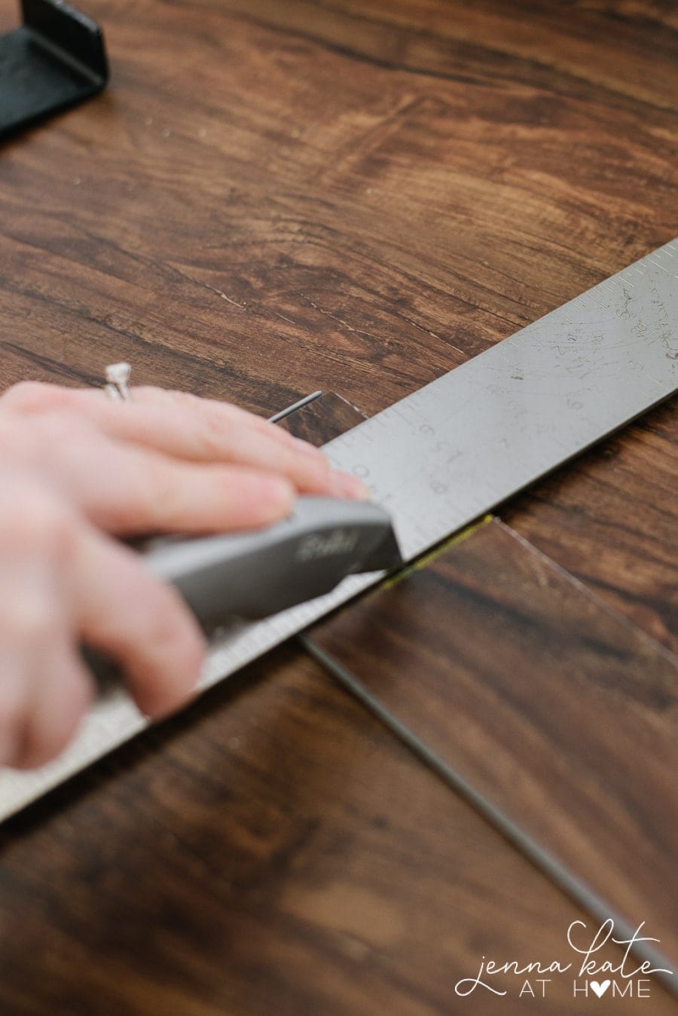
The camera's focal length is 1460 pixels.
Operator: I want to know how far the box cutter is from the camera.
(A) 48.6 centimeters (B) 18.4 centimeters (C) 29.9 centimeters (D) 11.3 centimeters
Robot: (A)
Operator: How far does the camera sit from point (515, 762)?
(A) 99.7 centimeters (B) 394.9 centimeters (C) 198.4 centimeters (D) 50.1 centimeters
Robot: (D)
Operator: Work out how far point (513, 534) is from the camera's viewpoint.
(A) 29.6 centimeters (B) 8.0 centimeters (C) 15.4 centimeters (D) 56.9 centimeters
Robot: (D)
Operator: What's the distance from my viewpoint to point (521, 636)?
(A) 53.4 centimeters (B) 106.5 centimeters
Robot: (A)
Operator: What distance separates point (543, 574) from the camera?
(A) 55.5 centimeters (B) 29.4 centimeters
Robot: (A)
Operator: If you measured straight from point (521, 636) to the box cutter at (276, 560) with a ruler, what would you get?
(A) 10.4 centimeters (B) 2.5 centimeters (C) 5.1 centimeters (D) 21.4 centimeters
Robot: (A)
